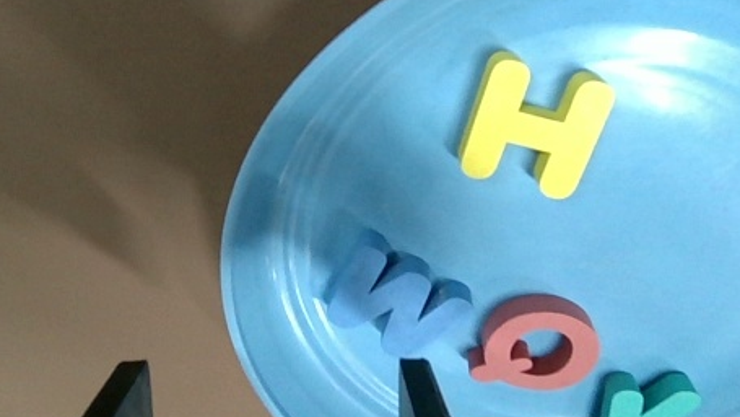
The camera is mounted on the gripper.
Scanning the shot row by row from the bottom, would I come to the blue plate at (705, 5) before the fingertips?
No
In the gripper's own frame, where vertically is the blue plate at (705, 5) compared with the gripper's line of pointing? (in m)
Up 0.095 m
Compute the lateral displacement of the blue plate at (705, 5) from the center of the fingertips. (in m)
Right 0.096 m
